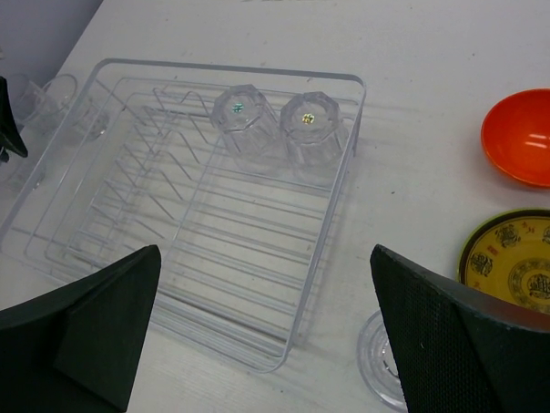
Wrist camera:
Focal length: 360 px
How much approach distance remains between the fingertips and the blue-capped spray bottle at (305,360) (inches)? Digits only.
Not in the image.
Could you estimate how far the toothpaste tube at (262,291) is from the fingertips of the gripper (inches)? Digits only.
Not visible.
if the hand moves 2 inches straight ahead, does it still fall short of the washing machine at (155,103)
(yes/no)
Washing machine not found.
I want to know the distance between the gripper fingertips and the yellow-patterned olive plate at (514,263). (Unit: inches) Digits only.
12.8
